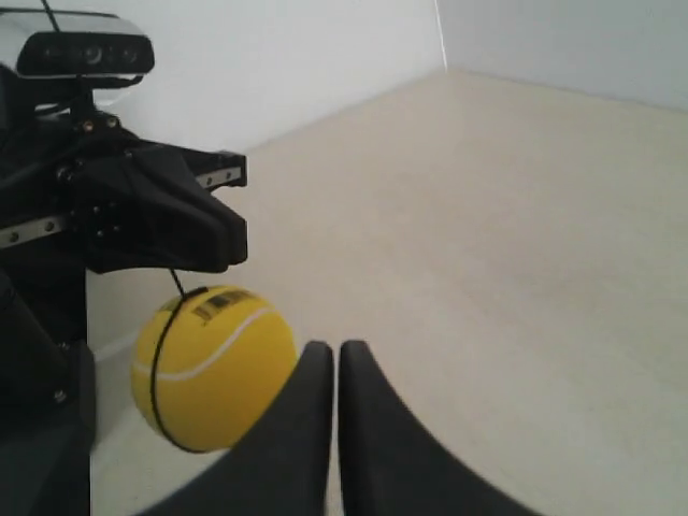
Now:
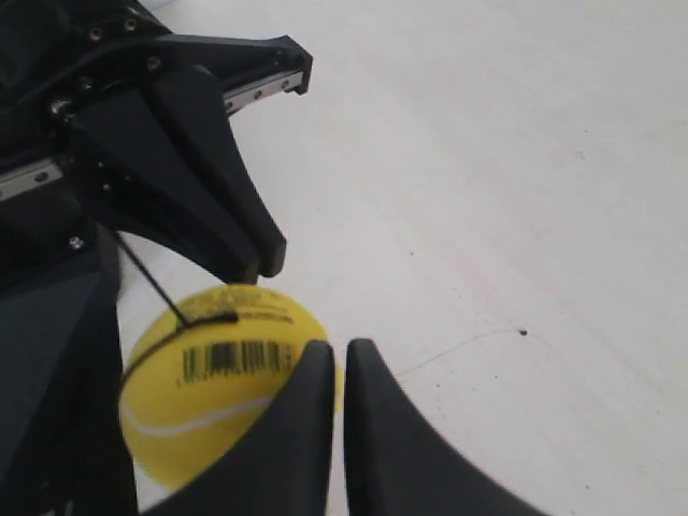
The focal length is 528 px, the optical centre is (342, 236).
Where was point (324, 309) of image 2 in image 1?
hidden
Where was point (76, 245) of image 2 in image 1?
[60, 398]
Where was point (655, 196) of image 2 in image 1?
[542, 350]
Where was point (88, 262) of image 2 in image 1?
[69, 418]
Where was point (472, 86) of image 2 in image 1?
[406, 261]
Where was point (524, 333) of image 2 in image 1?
hidden
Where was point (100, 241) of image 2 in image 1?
[81, 398]
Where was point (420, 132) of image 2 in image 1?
[363, 298]
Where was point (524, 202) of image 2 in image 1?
[442, 356]
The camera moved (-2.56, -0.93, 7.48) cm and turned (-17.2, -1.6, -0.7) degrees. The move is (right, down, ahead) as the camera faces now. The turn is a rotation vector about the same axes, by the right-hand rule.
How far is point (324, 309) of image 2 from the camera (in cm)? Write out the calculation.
Match in image 1: hidden, so can't triangulate
Depth ~ 31.0 cm
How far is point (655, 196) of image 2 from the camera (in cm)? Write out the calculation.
Match in image 1: (542, 350)
Lens distortion: small
Corrected for the turn = (542, 350) rotated by (17.2, 1.6, 0.7) degrees = (555, 193)
Disparity in x = 555 - 655 = -100 px
Pixels from centre = 555 - 342 = 213 px
Depth = (focal length * move right - pixels from centre * move ahead) / disparity = (528 * (-2.56) - 213 * 7.48) / (-100) = (-1351.68 - 1593.24) / (-100) = -2944.92 / (-100) = 29.4 cm
